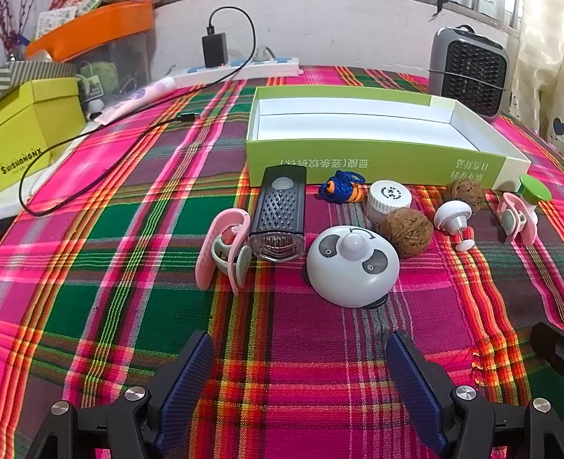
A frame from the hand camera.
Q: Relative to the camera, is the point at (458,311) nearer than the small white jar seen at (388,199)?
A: Yes.
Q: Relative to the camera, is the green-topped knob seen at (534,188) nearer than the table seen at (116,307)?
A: No.
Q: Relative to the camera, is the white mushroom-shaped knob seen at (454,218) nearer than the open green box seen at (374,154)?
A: Yes.
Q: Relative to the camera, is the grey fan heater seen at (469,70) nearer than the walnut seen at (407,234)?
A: No.
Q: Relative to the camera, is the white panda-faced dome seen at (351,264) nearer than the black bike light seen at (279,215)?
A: Yes.
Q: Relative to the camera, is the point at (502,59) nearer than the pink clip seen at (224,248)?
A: No.
